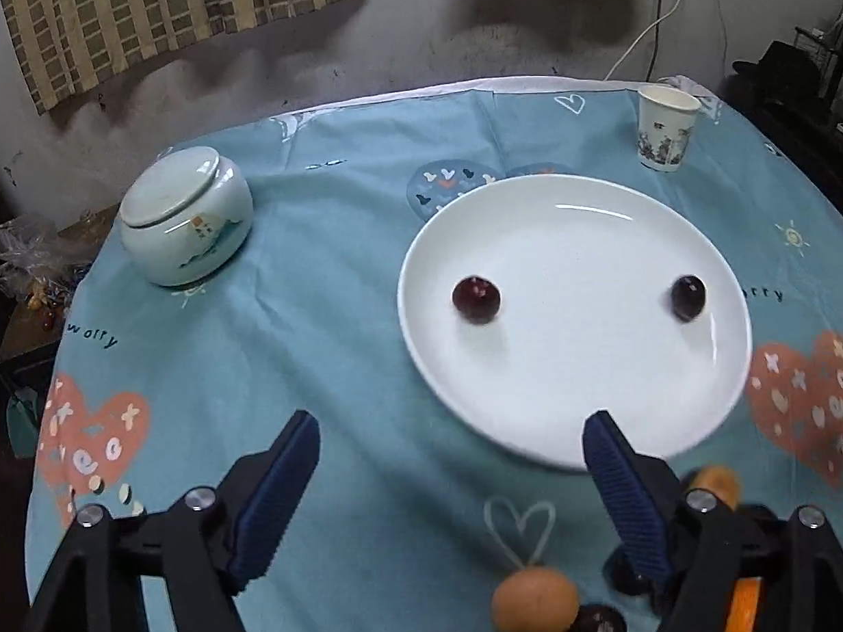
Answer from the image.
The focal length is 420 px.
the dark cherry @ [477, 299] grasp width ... 1.3 inches
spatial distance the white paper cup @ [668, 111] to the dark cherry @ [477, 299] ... 11.3 inches
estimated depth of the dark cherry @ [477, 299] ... 10.9 inches
